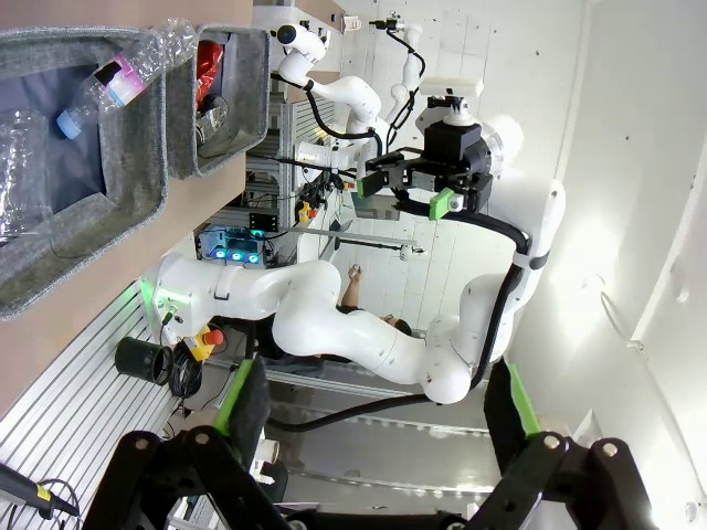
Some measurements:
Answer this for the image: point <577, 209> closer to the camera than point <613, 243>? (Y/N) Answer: N.
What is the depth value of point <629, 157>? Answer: 6.7 feet.
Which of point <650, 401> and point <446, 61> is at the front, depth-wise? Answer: Point <650, 401>.
